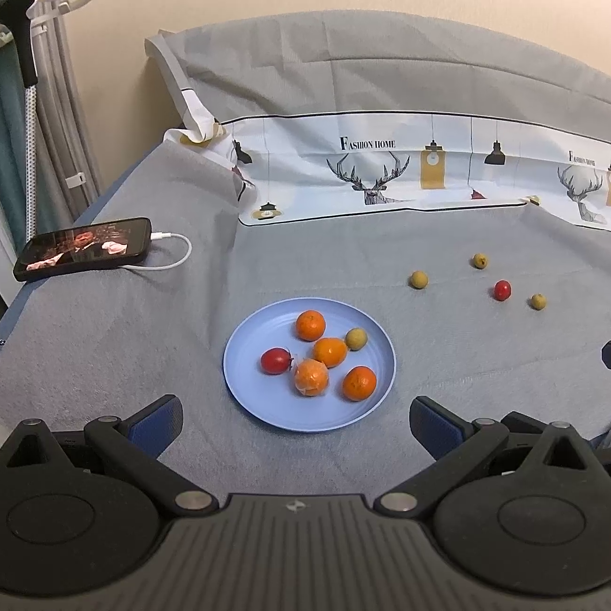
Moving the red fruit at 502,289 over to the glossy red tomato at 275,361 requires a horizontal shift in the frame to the left.
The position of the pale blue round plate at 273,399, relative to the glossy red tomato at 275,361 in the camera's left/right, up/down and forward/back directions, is 0.1 inches to the left, 1.6 inches down and 0.7 inches back.
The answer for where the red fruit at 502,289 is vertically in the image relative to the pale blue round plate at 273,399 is up.
